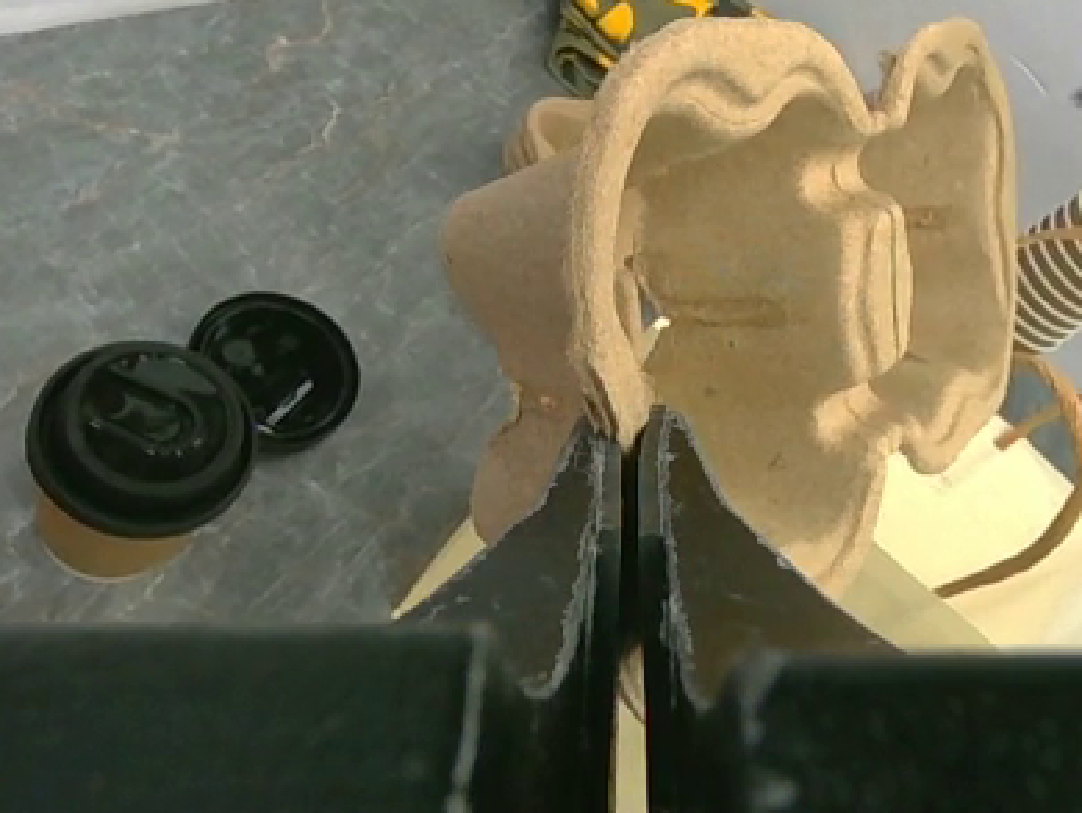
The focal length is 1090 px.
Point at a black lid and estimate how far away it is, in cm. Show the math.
Location: (281, 345)
Edge pixels: (237, 297), (331, 431)
Span in the image = √((331 − 237)² + (431 − 297)²) = 164 px
True span ≈ 8.8 cm
Depth = focal length × true span / span in the image = 1090 × 8.8 / 164 = 58.5 cm
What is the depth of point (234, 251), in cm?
63.5
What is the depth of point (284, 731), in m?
0.032
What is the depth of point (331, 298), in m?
0.652
